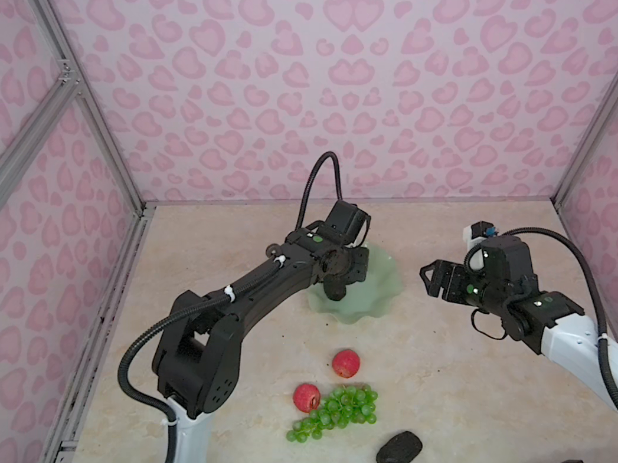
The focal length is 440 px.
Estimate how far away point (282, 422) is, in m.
0.86
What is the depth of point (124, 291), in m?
1.08
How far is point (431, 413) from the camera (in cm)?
86.3
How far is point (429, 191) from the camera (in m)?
1.26
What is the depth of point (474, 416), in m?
0.86
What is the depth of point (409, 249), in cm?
113.0
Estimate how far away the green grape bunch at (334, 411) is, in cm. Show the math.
Physical size ≈ 16.9 cm
Edges: (292, 424), (377, 398)
Size in the image = √((377 − 292)² + (424 − 398)²) = 89 px
Depth = focal length × physical size / size in the image = 440 × 16.9 / 89 = 83.6 cm
